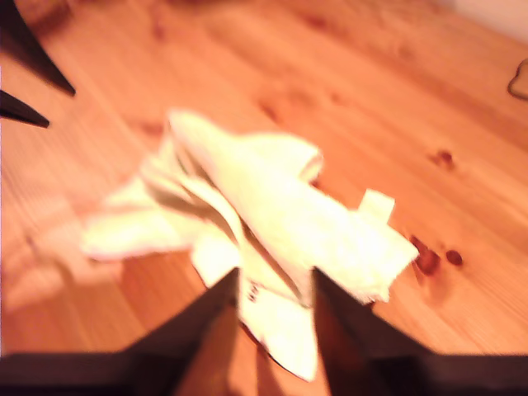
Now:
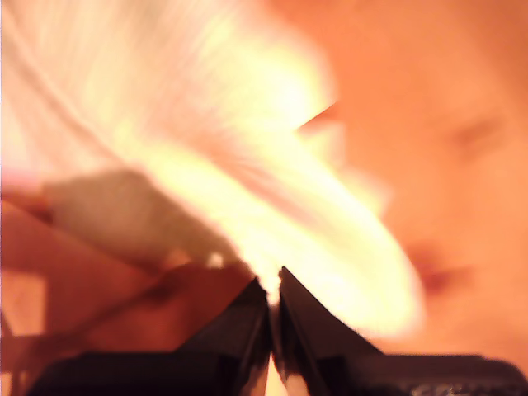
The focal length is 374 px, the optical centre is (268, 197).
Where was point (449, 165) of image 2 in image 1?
[430, 179]
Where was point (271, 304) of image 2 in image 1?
moved
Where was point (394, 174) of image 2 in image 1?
[386, 193]
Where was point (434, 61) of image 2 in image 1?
[401, 113]
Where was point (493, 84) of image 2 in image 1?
[455, 117]
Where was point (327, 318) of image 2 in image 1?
on the gripper
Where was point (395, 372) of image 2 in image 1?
on the gripper
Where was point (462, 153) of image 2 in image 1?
[440, 168]
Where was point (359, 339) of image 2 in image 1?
on the gripper
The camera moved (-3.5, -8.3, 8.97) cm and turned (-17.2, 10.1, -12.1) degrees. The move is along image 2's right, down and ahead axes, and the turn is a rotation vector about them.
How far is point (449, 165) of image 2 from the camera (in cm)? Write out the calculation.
Same point in image 1: (430, 179)
Lens distortion: small
Without the rotation = (430, 179) rotated by (17.2, -10.1, 12.1) degrees = (374, 95)
Disparity in x = 374 - 449 = -75 px
Pixels from centre = 374 - 268 = 106 px
Depth = (focal length · move right - pixels from centre · move ahead) / disparity = (374 · (-3.5) - 106 · 8.97) / (-75) = (-1309 - 950.82) / (-75) = -2259.82 / (-75) = 30.1 cm
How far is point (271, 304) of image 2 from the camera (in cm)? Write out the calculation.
Same point in image 1: it moved, so can't triangulate
Estimated depth ≈ 11.4 cm
